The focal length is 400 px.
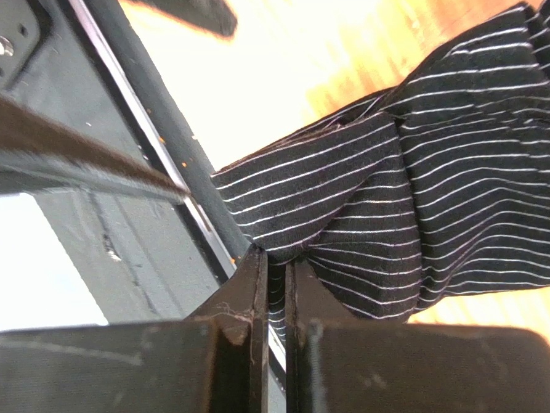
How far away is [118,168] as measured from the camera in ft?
0.30

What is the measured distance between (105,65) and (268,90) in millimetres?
115

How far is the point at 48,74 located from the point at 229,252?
159mm

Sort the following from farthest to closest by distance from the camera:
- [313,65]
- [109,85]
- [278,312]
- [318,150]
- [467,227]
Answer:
[109,85] > [313,65] > [467,227] > [318,150] > [278,312]

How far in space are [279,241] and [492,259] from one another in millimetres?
87

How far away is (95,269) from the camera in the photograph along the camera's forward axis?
0.927ft

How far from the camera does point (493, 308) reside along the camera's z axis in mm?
165

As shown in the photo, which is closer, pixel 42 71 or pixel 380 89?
pixel 380 89

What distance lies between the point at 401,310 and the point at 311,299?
5.9 centimetres

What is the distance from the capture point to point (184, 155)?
244 mm

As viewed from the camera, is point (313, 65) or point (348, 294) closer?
point (348, 294)

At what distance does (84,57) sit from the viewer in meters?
0.23

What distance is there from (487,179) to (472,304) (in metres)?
0.06

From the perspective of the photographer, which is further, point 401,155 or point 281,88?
point 281,88

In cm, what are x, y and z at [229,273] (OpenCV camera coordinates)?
(-2.8, 4.1, 24.4)

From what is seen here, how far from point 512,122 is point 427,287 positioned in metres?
0.07

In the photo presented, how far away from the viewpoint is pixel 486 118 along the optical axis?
5.07 inches

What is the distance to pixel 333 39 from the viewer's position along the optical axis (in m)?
0.16

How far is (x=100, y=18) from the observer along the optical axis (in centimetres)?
22.9

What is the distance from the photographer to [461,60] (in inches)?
4.77

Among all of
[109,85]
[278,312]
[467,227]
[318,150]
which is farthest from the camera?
[109,85]

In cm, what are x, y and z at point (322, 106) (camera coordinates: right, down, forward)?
(2.1, -4.4, 17.5)

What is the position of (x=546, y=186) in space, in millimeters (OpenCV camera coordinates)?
(93, -7, 133)
